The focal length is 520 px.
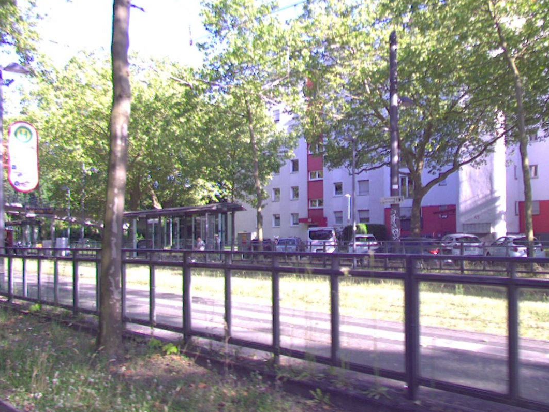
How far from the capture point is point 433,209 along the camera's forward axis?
142 ft

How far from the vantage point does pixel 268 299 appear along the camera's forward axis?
37.1 feet

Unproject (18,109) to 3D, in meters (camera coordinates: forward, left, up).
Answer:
(40.99, 18.41, 6.82)

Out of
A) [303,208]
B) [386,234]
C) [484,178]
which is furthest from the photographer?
[303,208]

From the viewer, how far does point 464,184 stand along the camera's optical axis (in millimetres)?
37097

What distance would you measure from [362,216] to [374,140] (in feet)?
66.0

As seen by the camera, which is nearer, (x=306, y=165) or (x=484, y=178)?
(x=484, y=178)

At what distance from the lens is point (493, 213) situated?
1395 inches

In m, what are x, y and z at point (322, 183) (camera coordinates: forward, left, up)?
(51.78, -4.84, 2.19)

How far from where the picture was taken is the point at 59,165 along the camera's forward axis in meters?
40.2

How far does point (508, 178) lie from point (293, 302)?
3108 cm

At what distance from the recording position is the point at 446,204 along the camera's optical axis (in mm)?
42438

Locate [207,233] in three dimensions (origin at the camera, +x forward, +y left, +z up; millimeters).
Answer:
(23860, 2953, -1195)

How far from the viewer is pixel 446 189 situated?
42.5 metres

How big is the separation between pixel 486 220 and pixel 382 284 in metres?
25.4

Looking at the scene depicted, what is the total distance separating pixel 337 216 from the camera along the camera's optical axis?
165 feet

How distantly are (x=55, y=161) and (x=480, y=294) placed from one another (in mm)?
33821

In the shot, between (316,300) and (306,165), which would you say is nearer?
(316,300)

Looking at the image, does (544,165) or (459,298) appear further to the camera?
(544,165)

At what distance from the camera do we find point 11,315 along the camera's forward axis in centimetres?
890

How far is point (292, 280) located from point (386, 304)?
650cm

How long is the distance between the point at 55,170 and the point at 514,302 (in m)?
35.9

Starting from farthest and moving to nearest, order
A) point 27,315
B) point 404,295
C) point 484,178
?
1. point 484,178
2. point 404,295
3. point 27,315
